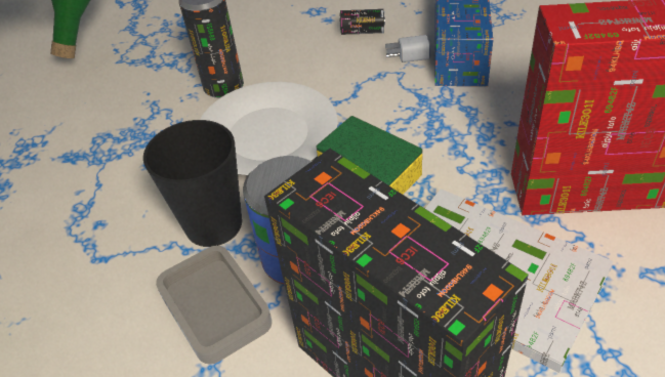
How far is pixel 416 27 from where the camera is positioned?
931 millimetres

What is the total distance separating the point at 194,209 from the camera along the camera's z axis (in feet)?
2.057

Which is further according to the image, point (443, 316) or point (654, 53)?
point (654, 53)

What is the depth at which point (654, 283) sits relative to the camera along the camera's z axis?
23.81 inches

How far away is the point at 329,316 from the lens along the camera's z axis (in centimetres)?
48.7

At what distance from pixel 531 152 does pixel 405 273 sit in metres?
0.285

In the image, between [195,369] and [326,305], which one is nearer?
[326,305]

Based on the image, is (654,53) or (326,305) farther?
(654,53)

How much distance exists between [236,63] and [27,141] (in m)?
0.272

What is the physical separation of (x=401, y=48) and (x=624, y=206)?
35.0 cm

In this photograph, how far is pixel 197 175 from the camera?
2.264 feet

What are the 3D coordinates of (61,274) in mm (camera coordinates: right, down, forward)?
(-272, 86, 672)

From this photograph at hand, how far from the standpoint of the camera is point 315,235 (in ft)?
1.383

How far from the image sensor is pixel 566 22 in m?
0.545

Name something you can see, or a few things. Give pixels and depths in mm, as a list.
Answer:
- can (211, 39): 783 mm
- charger (410, 48): 855 mm
- battery (362, 22): 904 mm
- box (622, 100): 565 mm

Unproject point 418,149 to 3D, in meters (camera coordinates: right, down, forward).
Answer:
(0.092, -0.042, 0.697)

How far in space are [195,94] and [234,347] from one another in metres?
0.389

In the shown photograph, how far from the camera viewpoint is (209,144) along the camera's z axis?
26.23 inches
